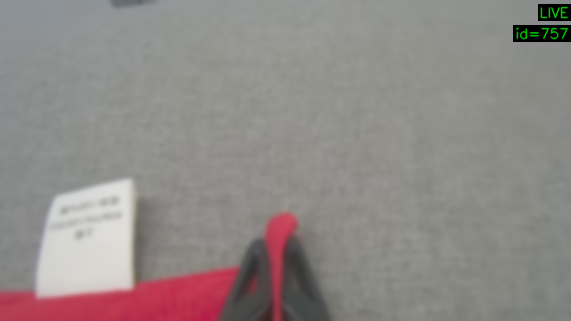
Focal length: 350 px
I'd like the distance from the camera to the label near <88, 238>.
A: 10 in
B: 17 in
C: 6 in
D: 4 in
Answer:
D: 4 in
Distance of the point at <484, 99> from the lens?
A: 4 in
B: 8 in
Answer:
A: 4 in
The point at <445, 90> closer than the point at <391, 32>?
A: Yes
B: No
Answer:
A: Yes
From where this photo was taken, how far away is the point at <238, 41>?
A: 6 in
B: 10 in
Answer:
A: 6 in
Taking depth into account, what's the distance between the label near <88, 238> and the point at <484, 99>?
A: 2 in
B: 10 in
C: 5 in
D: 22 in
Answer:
C: 5 in
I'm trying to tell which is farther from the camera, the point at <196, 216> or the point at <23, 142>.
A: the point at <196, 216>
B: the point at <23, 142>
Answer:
B: the point at <23, 142>
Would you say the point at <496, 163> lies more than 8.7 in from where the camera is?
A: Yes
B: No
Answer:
B: No
